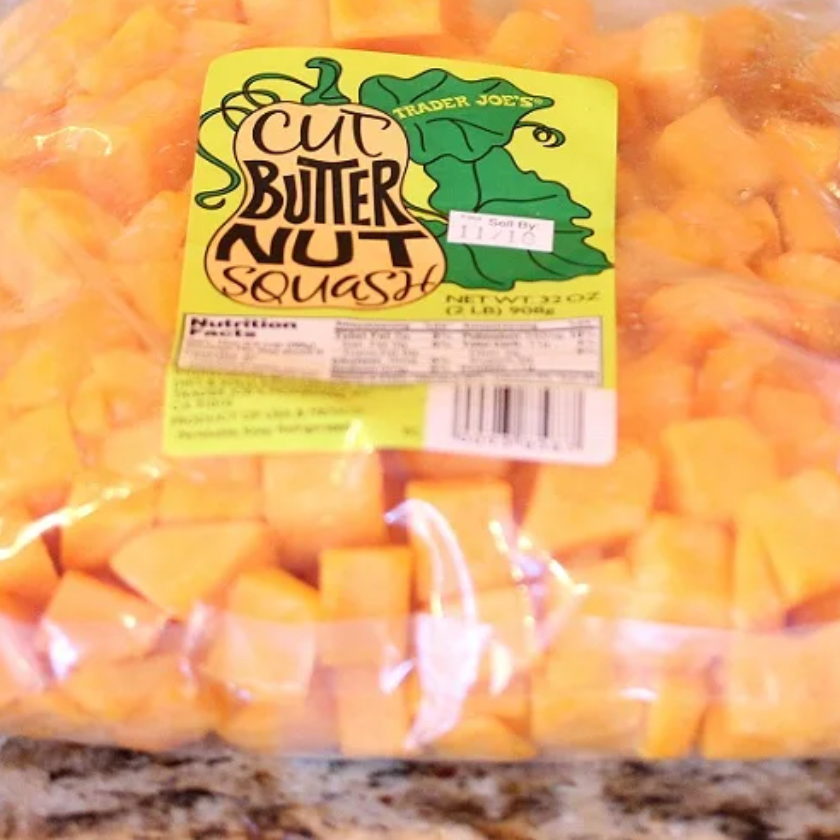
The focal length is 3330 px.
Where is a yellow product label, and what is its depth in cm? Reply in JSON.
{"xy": [398, 258], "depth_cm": 60.1}
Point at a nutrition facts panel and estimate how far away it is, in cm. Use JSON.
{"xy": [395, 347], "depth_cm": 58.3}
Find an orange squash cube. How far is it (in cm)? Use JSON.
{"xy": [192, 562], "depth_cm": 56.0}
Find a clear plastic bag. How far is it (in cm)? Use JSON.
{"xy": [385, 528], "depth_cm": 56.7}
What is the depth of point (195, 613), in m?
0.560
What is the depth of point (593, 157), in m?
0.625
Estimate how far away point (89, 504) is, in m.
0.565
